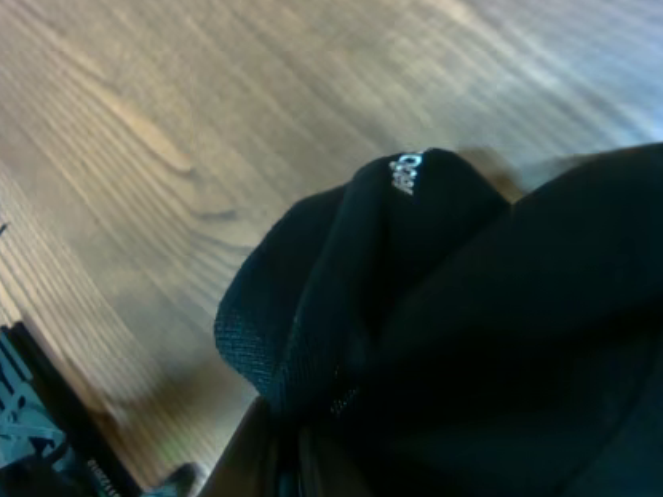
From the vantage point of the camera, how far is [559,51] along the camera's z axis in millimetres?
231

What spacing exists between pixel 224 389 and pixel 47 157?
218 millimetres

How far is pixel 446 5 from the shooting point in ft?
0.811

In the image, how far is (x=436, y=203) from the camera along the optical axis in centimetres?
17.9

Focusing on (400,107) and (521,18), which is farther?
(400,107)

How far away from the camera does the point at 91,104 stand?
1.131ft

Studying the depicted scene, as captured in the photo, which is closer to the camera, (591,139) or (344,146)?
(591,139)

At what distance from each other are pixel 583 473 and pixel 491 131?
0.145 m

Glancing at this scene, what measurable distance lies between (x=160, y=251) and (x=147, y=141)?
0.238 ft

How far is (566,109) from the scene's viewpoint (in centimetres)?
23.3

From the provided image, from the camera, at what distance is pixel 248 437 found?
74mm

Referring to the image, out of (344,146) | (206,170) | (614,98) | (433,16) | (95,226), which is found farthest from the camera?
(95,226)

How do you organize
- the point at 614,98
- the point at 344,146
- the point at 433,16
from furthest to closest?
the point at 344,146, the point at 433,16, the point at 614,98

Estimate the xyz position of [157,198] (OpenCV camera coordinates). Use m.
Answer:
(-0.114, -0.032, 0.329)

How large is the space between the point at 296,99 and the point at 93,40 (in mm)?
167

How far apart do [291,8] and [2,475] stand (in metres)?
0.252

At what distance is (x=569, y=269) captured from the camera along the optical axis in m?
0.168

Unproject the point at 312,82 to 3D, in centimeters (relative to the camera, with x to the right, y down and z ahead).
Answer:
(-1.1, -9.0, 27.8)

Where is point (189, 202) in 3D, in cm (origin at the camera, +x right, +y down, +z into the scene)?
(-9.0, -2.9, 31.9)

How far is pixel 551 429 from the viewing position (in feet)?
0.629

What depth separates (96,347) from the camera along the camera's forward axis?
1.198 ft

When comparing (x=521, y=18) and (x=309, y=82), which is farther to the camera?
(x=309, y=82)

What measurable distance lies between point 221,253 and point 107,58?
158 millimetres
